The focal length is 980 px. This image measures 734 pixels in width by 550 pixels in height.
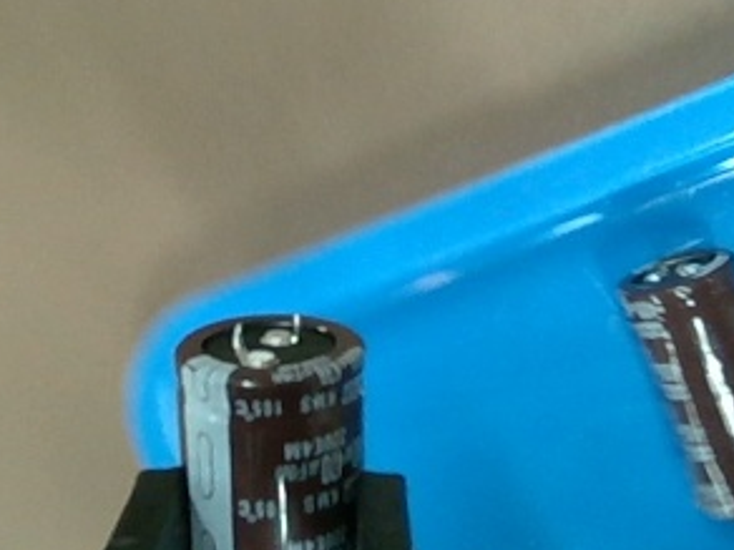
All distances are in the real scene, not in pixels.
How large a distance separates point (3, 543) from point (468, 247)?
197mm

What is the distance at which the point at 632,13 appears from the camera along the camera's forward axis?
248 millimetres

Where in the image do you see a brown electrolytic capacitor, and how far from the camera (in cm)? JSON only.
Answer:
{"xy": [275, 448], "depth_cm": 14.5}

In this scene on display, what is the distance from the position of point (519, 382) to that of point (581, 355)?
0.063 ft

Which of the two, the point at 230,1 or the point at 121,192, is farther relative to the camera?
the point at 121,192

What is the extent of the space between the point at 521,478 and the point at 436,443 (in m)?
0.026

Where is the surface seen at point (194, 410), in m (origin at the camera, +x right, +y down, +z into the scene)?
(-0.026, 0.020, 0.149)

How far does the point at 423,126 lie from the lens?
26.6 centimetres

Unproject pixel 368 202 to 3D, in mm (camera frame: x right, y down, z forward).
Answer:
(0, -21, 274)

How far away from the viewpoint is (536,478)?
0.926 ft

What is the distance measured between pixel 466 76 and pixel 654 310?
7.8 centimetres

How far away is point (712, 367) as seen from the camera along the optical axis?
0.777 feet

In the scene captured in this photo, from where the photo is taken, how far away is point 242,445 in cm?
14.6

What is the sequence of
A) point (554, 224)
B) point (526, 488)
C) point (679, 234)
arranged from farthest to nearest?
point (526, 488) > point (679, 234) > point (554, 224)

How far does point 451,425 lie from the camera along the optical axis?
28.4 centimetres

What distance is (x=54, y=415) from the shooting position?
1.024ft

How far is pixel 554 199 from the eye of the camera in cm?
23.1

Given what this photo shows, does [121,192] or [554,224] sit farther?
[121,192]
